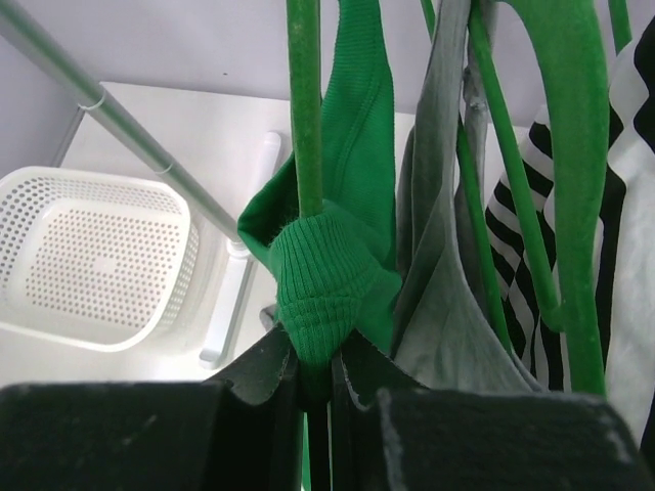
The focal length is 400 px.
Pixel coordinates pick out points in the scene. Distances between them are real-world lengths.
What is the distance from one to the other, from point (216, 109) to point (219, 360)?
16.96 inches

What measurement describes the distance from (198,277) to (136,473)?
608 mm

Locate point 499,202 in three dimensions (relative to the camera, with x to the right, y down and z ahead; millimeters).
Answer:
(164, -45, 379)

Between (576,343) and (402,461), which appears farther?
(576,343)

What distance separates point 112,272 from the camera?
628 mm

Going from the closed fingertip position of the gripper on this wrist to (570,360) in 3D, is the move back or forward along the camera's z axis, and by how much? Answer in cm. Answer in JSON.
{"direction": "back", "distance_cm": 3.5}

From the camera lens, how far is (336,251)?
0.342 ft

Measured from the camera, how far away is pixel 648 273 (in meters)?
0.18

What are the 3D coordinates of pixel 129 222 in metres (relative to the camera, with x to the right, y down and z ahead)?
(-0.324, -0.043, 0.652)

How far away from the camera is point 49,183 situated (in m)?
0.64

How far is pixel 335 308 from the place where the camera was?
99 millimetres

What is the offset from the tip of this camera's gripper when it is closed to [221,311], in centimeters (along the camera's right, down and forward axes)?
(-14.6, 6.8, 41.8)

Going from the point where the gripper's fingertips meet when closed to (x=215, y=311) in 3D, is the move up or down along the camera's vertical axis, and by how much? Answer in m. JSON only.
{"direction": "down", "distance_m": 0.069}

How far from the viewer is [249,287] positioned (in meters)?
0.59

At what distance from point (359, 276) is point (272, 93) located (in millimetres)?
653

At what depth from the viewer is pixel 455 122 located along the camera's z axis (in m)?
0.21

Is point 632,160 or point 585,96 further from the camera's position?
point 632,160

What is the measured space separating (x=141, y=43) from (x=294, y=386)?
0.74 meters

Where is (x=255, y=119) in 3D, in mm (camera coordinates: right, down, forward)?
(-124, -223, 686)

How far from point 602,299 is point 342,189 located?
5.87 inches

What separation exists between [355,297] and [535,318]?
248 mm

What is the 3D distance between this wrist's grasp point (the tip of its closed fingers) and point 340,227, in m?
0.05

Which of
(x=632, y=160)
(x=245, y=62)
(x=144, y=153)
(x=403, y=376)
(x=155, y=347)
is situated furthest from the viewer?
(x=245, y=62)

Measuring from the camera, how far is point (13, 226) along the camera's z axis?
644 millimetres

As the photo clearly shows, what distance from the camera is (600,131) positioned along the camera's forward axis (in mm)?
95

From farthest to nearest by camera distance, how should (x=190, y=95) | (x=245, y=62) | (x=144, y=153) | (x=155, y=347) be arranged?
(x=190, y=95)
(x=245, y=62)
(x=155, y=347)
(x=144, y=153)
